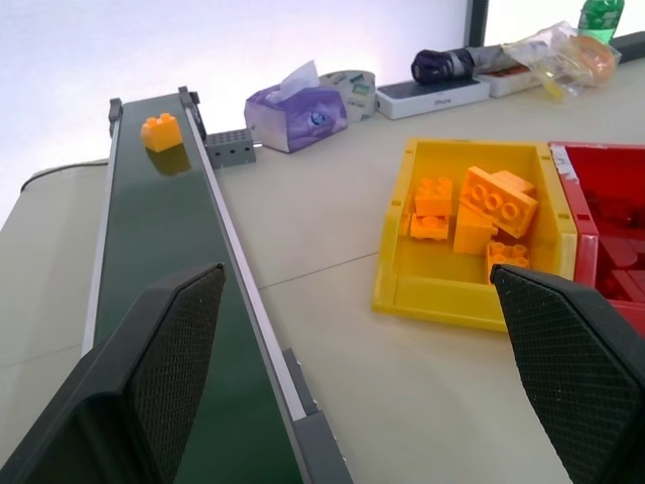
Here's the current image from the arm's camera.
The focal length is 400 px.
The camera is separated from the spot at (588, 253) by 0.235 m.
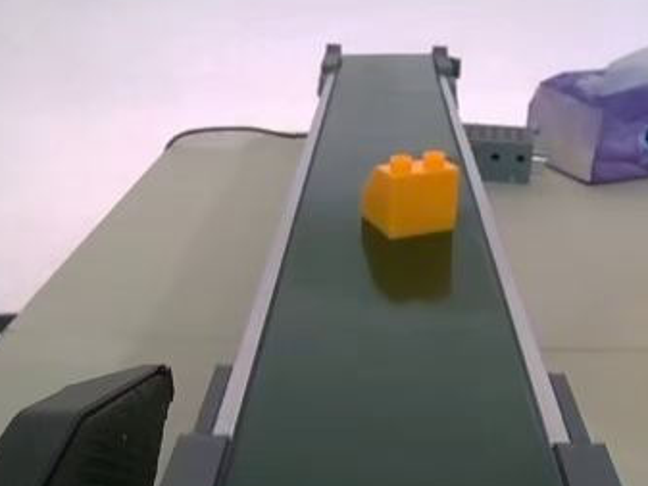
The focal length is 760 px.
The camera is separated from the spot at (500, 483) by 0.172 m.
